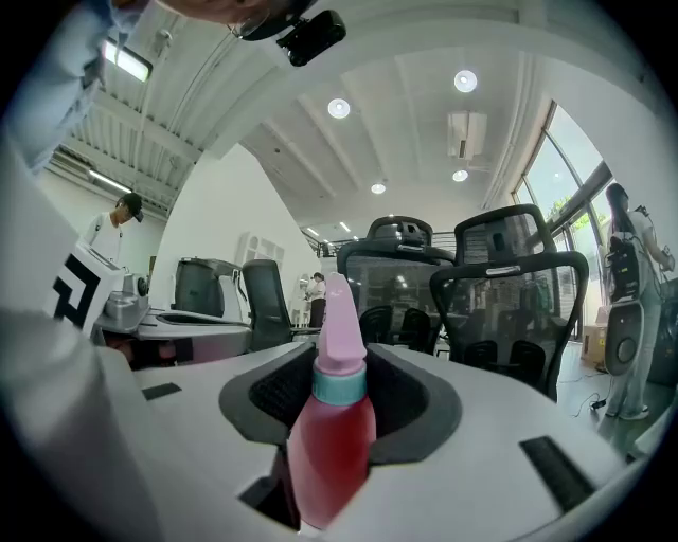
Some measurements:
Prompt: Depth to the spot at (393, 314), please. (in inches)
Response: 23.8

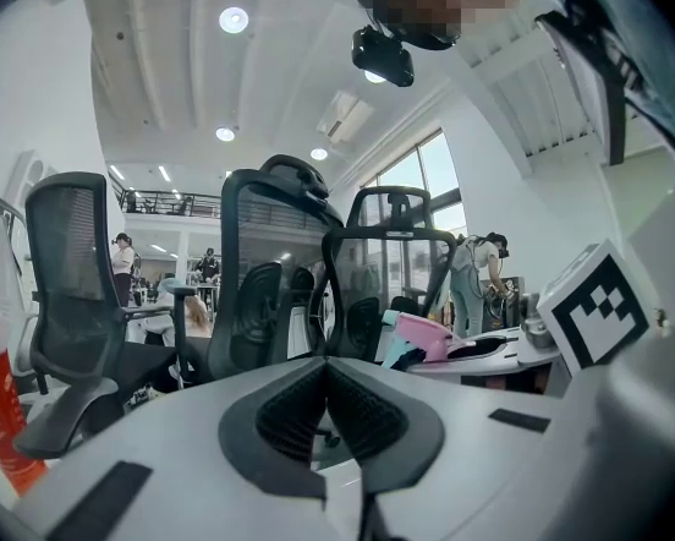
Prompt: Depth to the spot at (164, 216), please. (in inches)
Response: 154.3

